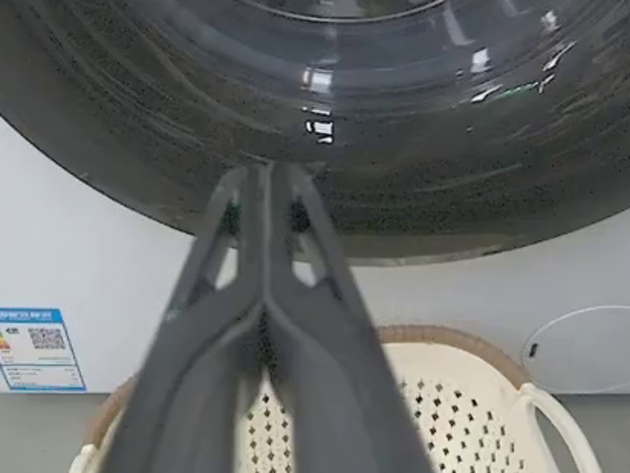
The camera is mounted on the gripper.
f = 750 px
Looking through the camera, the spot at [23, 363] is about 0.624 m away.
Of the spot at [457, 283] and the spot at [17, 172], the shallower in depth is the spot at [17, 172].
In this image, the depth of the spot at [256, 71] is roughly 0.448 m.
Out of the spot at [464, 348] and the spot at [144, 31], the one further from the camera is the spot at [464, 348].
The camera's distance to the spot at [214, 63] comes out to 0.436 m.
